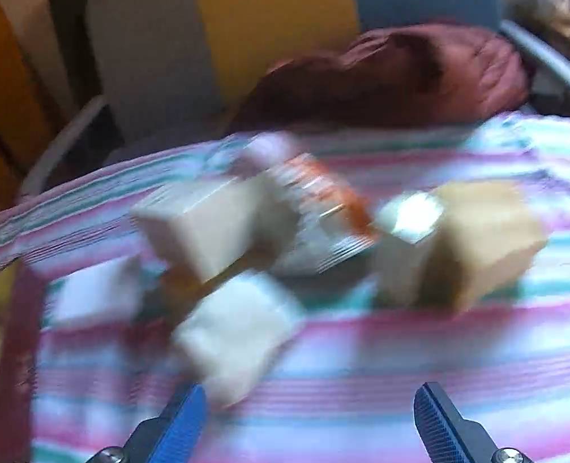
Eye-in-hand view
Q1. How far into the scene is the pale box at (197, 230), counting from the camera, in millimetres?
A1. about 215 mm

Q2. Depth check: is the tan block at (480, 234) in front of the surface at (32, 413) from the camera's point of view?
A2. yes

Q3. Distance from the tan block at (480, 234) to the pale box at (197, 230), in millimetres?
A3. about 174 mm

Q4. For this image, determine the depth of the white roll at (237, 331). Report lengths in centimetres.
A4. about 18.9 cm

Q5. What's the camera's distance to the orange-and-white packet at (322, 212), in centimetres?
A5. about 22.6 cm

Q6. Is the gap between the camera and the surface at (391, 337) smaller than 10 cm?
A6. no

